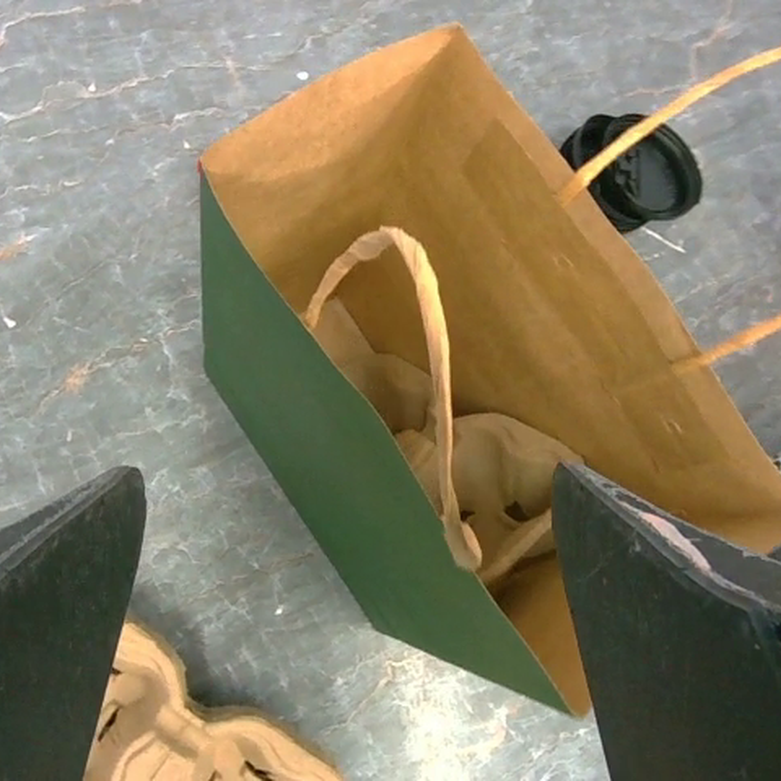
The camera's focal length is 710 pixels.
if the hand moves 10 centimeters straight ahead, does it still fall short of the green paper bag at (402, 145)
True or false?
true
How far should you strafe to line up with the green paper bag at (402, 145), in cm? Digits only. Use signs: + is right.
+2.5
